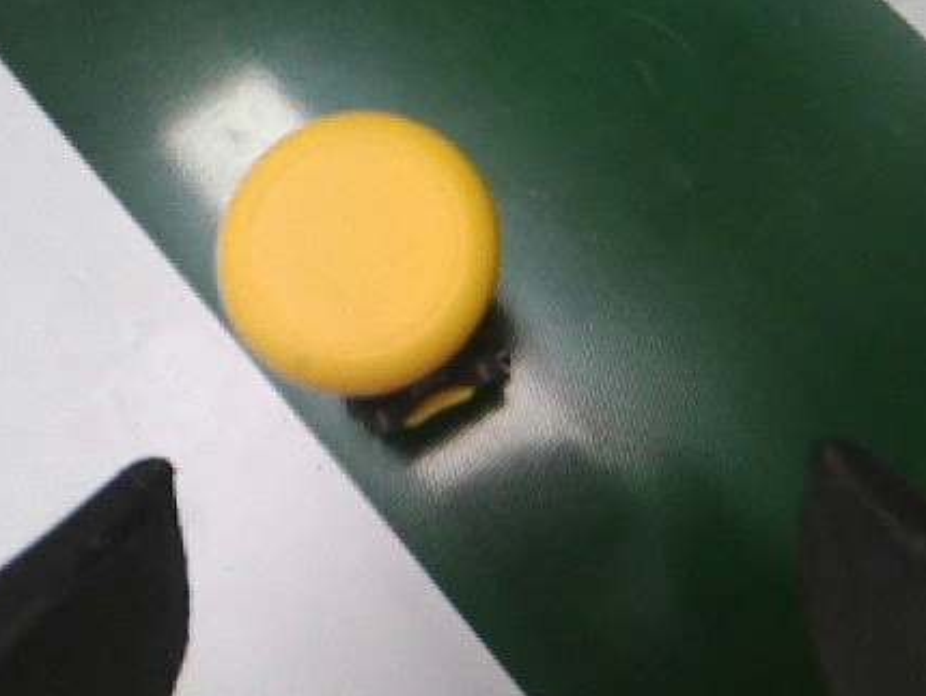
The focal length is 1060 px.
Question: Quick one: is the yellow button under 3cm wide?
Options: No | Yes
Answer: No

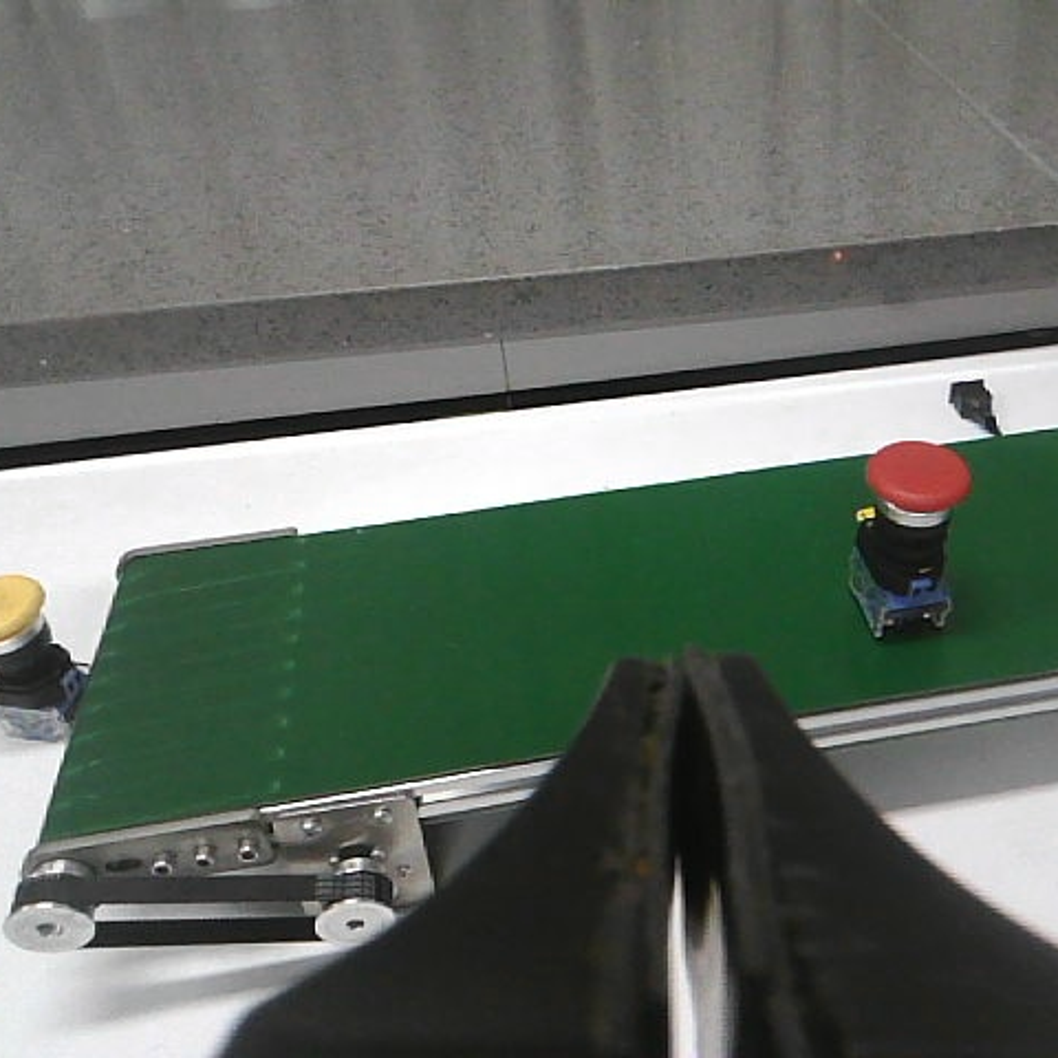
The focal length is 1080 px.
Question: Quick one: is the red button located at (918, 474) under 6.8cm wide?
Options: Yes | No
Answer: Yes

